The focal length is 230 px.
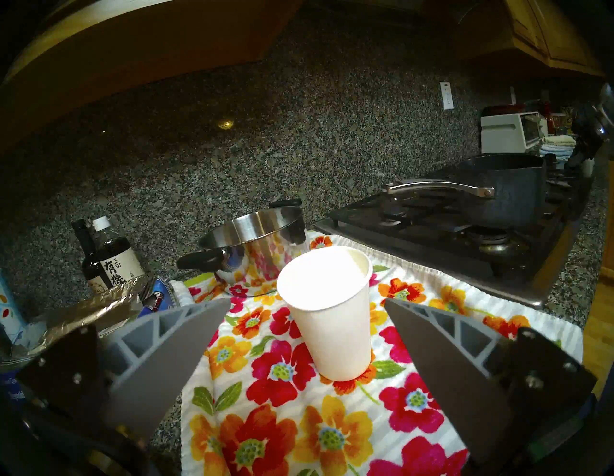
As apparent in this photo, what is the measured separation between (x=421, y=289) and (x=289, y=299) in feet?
0.693

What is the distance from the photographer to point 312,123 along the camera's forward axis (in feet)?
2.090

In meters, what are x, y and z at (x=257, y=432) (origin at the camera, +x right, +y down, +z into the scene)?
(-0.042, 0.167, 0.179)

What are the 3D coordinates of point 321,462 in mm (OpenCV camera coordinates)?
(11, 164, 145)

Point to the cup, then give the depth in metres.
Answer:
(327, 313), 0.166 metres

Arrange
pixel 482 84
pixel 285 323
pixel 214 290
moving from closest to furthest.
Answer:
pixel 285 323 < pixel 214 290 < pixel 482 84

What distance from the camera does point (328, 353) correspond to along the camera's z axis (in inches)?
7.47

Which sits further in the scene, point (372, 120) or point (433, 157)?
point (433, 157)

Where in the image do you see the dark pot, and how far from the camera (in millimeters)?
(512, 189), 293 millimeters

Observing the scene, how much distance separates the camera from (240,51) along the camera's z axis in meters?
0.463

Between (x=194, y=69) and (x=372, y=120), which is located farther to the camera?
(x=372, y=120)

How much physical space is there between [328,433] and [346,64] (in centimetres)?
83.0

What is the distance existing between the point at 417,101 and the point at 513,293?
818mm

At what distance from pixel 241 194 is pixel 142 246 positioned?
271 mm

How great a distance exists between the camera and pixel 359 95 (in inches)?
26.84

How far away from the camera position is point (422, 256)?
362mm

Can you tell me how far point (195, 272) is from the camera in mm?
566

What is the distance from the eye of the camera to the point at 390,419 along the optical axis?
16.5 centimetres

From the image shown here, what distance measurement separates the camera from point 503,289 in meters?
0.245
